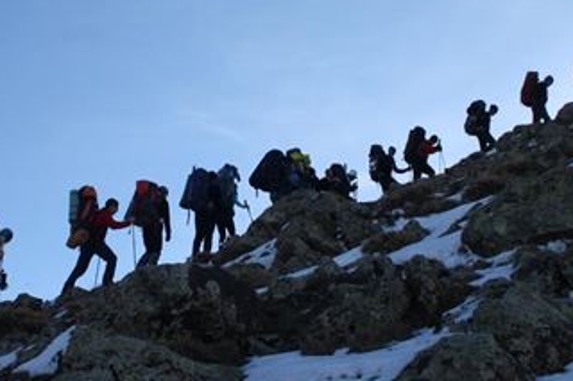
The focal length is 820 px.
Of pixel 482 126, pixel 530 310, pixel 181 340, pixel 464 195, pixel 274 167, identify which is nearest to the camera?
pixel 530 310

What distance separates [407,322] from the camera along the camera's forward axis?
11.3 m

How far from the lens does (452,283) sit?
11.9 m

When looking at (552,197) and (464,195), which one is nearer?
(552,197)

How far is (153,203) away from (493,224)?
7294 mm

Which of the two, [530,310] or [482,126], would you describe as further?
[482,126]

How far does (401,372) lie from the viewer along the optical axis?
8997 millimetres

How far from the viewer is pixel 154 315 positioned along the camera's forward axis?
12.1m

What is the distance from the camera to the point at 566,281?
11.3 meters

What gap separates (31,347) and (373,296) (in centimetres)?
527

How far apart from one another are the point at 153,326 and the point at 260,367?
1.94 meters

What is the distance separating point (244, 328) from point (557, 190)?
6.13 meters

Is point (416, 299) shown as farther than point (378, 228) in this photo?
No

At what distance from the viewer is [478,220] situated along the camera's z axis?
47.2 feet

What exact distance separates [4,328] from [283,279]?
506 cm

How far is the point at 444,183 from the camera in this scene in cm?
2230

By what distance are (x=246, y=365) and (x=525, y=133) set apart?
61.0 ft

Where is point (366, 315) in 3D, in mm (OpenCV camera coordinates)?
(1044, 1666, 11253)

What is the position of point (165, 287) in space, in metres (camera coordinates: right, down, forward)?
(-1.84, 1.46, 12.38)

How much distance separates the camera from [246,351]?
11852 mm

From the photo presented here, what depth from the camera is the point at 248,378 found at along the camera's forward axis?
10.6 metres

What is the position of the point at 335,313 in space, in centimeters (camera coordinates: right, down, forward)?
(65, 168, 1148)

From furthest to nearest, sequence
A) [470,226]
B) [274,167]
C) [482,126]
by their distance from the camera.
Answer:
[482,126] → [274,167] → [470,226]
